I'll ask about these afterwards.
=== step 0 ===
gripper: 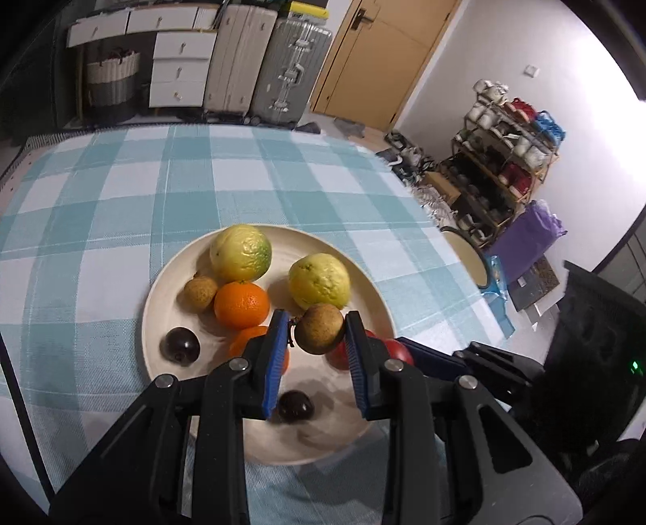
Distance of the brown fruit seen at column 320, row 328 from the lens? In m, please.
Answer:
0.114 metres.
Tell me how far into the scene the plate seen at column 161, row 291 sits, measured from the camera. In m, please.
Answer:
0.158 metres.
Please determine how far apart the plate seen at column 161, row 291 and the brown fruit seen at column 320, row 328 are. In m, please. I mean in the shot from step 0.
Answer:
0.126 metres.
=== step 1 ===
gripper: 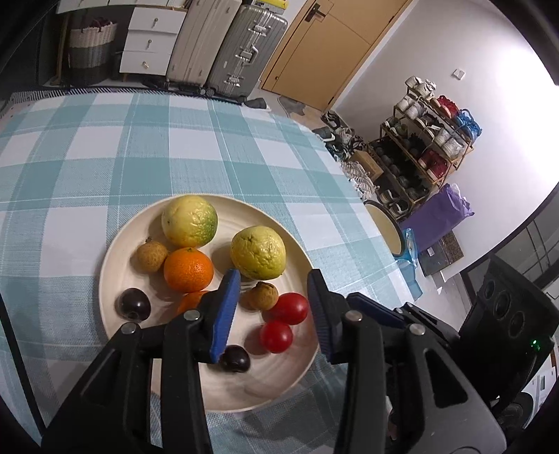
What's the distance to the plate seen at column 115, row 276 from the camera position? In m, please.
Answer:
0.131 metres.
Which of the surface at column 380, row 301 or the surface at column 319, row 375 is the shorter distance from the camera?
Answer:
The surface at column 319, row 375.
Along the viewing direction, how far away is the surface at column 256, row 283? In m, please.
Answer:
0.207 metres.
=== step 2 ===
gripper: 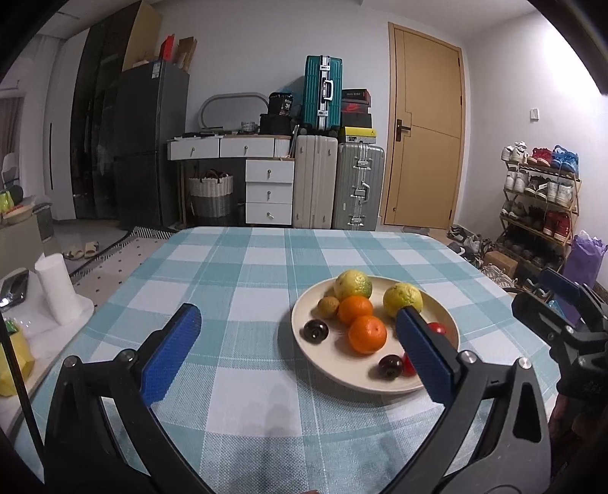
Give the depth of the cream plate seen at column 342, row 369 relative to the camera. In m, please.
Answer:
0.198 metres.
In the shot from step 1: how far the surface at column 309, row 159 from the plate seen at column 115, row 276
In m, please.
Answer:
0.382 metres.
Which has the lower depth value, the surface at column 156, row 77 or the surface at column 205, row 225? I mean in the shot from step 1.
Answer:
The surface at column 205, row 225.
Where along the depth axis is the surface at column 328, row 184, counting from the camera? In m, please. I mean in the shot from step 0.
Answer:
0.364 metres.
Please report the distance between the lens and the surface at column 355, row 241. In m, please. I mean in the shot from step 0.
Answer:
0.302 metres.
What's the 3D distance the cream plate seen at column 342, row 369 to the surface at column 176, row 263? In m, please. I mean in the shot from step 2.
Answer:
0.333 metres.
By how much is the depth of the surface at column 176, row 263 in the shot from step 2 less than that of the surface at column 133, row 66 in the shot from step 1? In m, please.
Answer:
0.479 metres.
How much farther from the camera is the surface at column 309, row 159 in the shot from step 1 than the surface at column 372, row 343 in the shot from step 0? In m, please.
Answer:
0.316 metres.
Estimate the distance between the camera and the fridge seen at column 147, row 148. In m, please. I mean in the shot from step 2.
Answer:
1.465 metres.
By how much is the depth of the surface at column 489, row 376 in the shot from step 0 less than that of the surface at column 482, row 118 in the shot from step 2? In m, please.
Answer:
1.497 metres.
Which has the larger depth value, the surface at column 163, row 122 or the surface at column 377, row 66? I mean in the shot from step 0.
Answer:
The surface at column 377, row 66.
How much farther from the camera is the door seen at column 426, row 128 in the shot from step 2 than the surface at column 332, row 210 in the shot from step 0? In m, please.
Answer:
1.586 metres.
